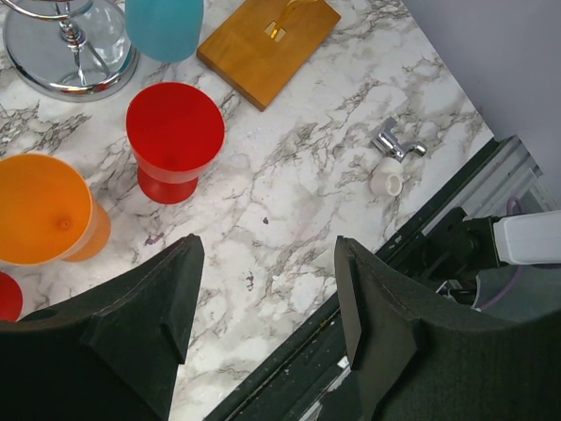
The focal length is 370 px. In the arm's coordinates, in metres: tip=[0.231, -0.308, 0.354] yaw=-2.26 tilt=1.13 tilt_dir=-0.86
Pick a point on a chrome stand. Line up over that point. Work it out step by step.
Chrome stand: at (65, 54)
Going straight down, the gripper lands at: (188, 271)
Offset right in the picture ~ -0.162 m
Offset up in the picture ~ 0.251 m
Picture right, in the arm's axes = (cos(yaw), sin(yaw)) = (cos(-2.26), sin(-2.26)) = (-0.636, -0.772)
Picture up, in the arm's axes = (-sin(yaw), cos(yaw)) = (0.772, -0.636)
Move = offset right * picture right + offset up * picture up = -0.162 * (-0.636, -0.772) + 0.251 * (0.772, -0.636) = (0.297, -0.035) m
New position = tip + move = (0.231, -0.308) + (0.297, -0.035) = (0.528, -0.343) m
Length of the move = sqrt(0.297**2 + (-0.035)**2) = 0.299 m
Lined up before the move (within 0.02 m)? 0.299 >= 0.02, so no
